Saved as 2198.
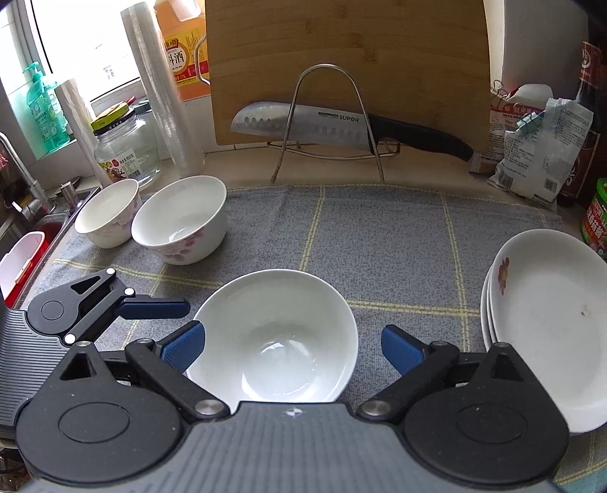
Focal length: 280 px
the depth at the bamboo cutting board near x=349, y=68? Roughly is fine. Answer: about 26 cm
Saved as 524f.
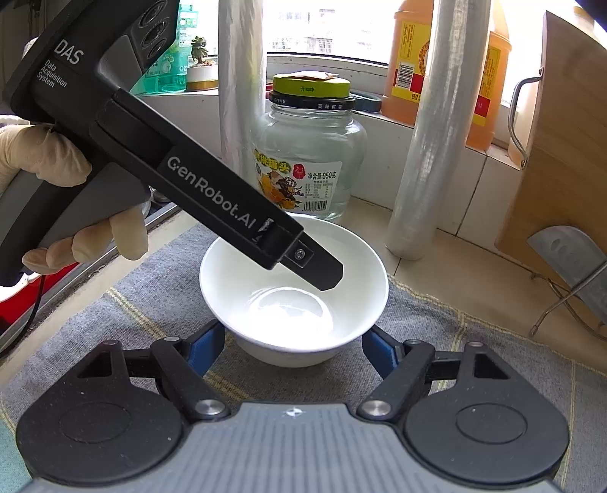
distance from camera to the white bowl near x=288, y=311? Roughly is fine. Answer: about 17 cm
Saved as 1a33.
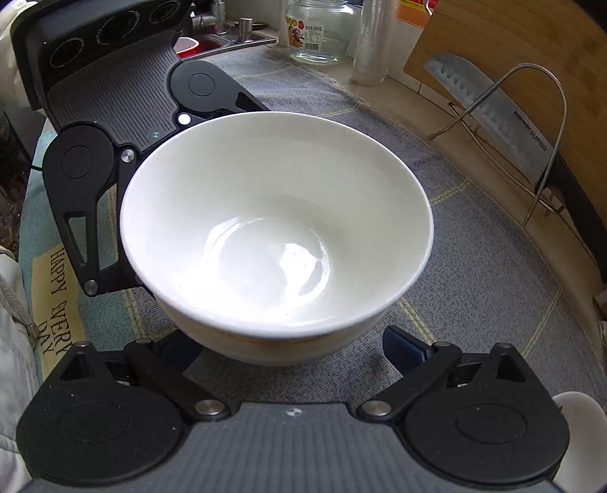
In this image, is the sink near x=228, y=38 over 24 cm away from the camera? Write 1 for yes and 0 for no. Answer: 1
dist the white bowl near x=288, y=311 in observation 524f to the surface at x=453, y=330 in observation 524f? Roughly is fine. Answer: about 13 cm
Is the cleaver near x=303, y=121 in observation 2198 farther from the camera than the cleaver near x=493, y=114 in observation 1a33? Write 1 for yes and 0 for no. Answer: 1
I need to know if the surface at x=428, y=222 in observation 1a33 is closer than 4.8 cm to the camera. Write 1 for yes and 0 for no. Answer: 0
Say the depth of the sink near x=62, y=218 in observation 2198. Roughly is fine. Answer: about 45 cm
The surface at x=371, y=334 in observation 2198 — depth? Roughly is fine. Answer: about 21 cm
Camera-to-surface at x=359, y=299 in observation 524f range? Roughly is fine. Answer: about 16 cm
